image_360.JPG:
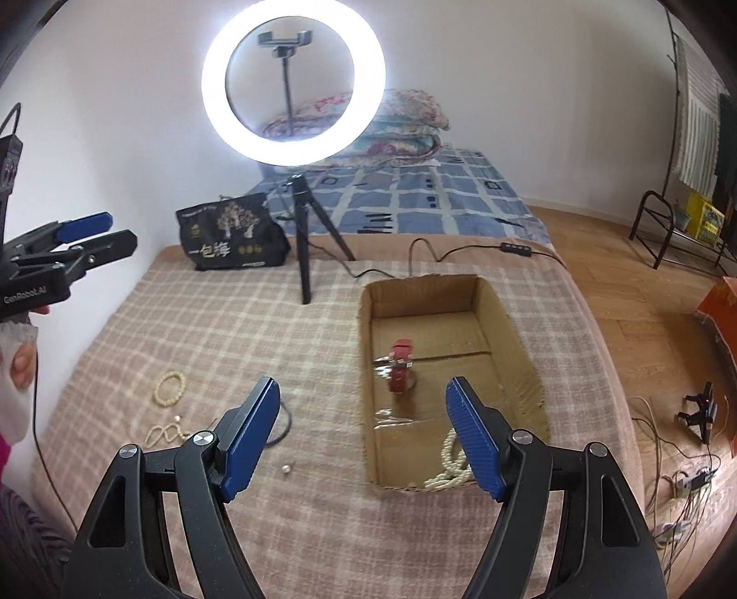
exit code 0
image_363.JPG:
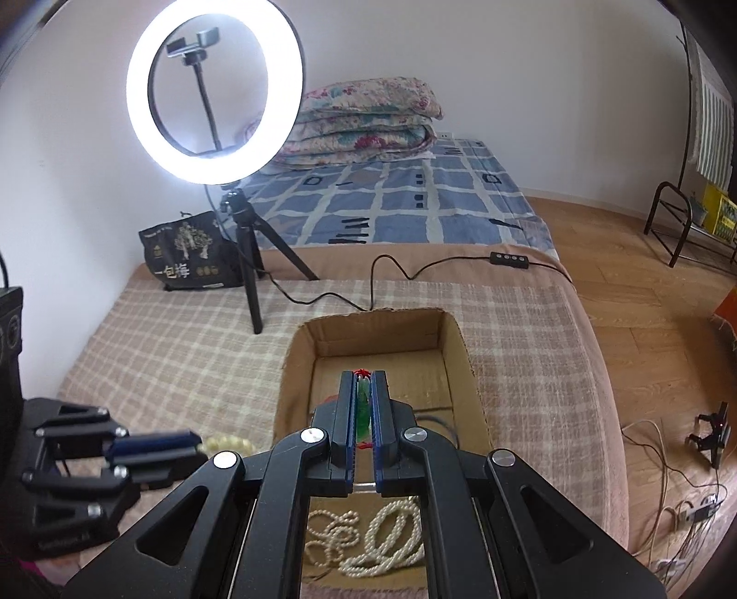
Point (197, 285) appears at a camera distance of 47.9 cm.
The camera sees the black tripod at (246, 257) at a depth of 36.5 cm.
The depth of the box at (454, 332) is 27.8 cm.
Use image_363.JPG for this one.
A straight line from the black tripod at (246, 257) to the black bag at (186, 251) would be 19.0 cm long.
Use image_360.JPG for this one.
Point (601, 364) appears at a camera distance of 28.0 cm.
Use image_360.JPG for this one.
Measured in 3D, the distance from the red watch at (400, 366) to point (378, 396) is 5.7 cm.
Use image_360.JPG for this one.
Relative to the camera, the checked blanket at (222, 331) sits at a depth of 41.5 cm.
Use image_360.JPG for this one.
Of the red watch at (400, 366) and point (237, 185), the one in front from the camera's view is the red watch at (400, 366).
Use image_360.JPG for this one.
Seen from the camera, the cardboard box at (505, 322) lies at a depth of 30.3 cm.
